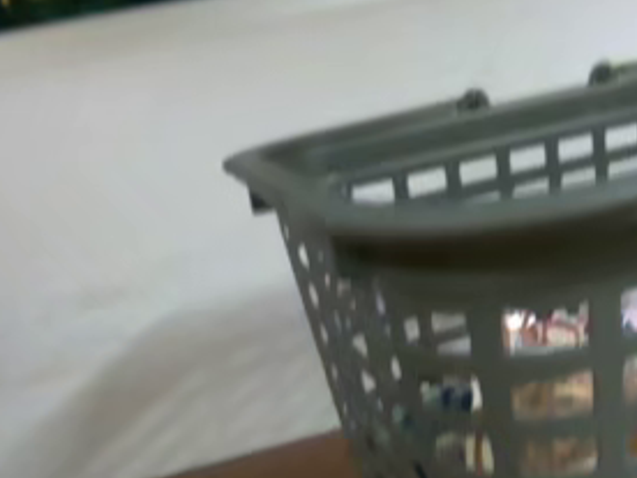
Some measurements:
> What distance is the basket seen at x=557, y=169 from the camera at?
Around 49.6 centimetres
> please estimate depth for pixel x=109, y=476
Around 64.0 centimetres
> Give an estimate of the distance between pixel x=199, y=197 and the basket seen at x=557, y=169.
Around 27.8 centimetres
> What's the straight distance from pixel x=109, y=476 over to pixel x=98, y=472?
Around 1.1 centimetres
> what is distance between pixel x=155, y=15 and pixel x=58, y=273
Around 21.5 centimetres
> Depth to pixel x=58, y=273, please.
Around 59.8 centimetres
